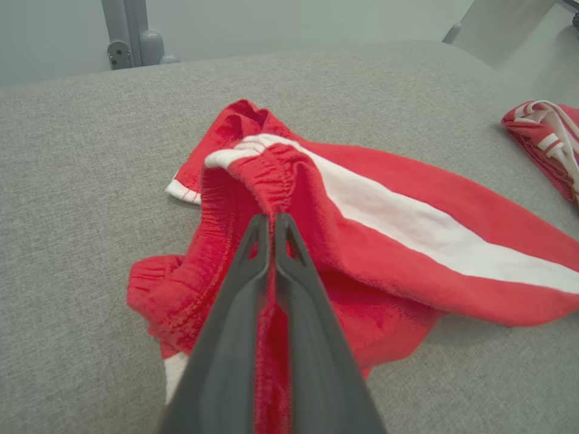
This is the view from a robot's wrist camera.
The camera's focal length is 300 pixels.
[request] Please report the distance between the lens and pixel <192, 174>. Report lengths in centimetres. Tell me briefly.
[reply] Pixel <192, 174> lies at roughly 18.4 cm from the camera.
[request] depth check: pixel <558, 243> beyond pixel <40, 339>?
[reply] yep
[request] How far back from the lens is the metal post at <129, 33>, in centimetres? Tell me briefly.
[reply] The z-distance from the camera to the metal post at <129, 33> is 46.6 cm.
